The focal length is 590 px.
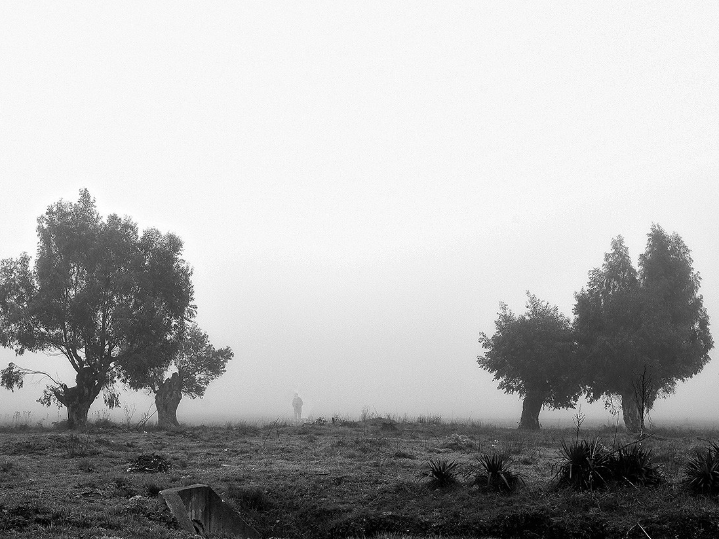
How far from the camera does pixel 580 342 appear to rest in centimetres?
3852

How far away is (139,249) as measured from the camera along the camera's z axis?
3608cm

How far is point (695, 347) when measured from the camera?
122 feet

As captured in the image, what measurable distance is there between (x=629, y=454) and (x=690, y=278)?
98.2ft

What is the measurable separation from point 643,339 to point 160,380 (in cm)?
3174

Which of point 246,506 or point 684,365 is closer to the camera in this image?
point 246,506

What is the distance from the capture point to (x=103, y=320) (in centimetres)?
3392

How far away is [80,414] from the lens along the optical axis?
33.7 meters

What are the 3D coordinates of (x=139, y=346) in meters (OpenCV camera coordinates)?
(-12.57, 4.42, 33.90)

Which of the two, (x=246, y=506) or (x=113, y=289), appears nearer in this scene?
(x=246, y=506)

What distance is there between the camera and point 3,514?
10.8 metres

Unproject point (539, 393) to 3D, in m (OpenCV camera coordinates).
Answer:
(12.24, 8.44, 40.20)

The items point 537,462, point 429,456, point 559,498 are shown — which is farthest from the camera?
point 429,456

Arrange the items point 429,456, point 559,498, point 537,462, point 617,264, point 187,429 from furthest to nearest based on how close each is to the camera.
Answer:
point 617,264 → point 187,429 → point 429,456 → point 537,462 → point 559,498

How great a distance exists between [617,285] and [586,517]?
30554 mm

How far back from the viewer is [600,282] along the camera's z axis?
1527 inches

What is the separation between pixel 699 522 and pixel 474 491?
431 centimetres

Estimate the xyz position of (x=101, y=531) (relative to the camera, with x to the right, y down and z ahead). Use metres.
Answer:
(-4.37, 4.44, 10.08)

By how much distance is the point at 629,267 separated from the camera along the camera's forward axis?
38.6 m

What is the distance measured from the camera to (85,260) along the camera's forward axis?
3433 cm

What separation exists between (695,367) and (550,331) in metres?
9.09

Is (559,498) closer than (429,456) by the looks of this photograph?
Yes

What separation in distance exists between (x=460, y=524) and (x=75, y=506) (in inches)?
298
